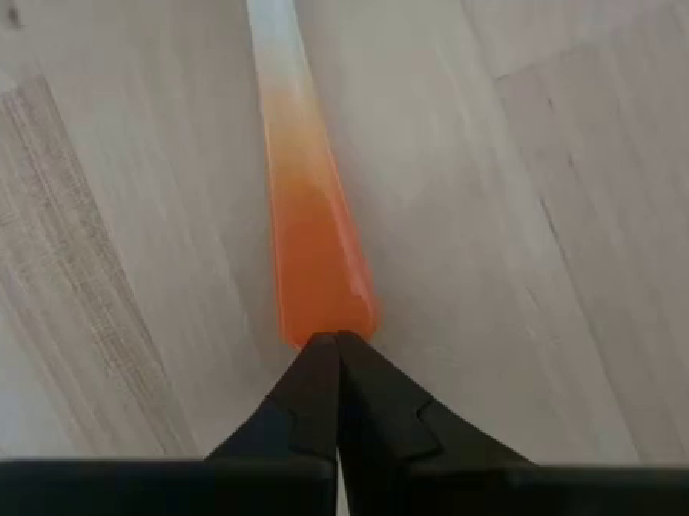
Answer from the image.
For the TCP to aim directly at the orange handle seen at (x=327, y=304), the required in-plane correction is 0.003 m to the left and 0.017 m up.
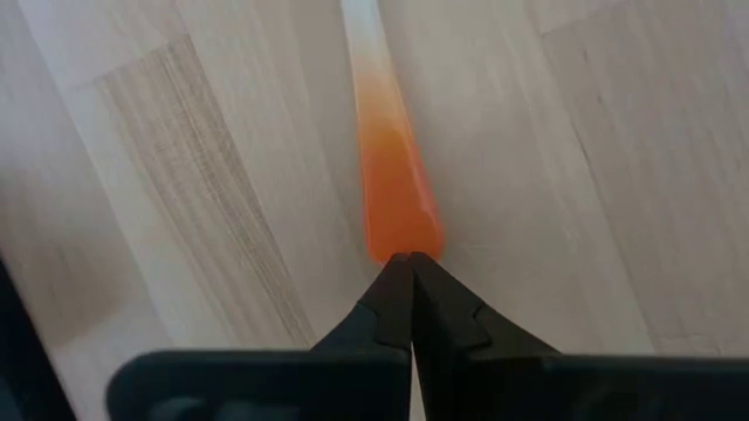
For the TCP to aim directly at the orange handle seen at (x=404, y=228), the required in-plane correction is 0.003 m to the left and 0.016 m up.
